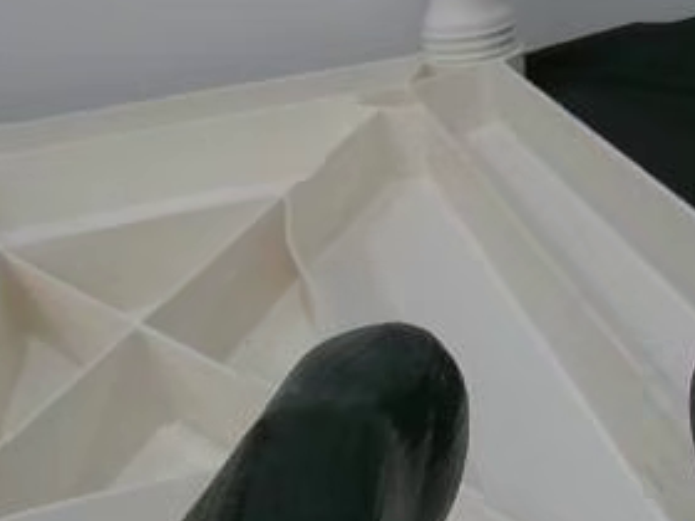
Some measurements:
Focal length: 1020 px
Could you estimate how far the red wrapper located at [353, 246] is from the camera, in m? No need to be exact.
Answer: This photo doesn't show any red wrapper.
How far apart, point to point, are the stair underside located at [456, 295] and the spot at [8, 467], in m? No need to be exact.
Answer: I'd need a view that shows the stair underside, and this one doesn't.
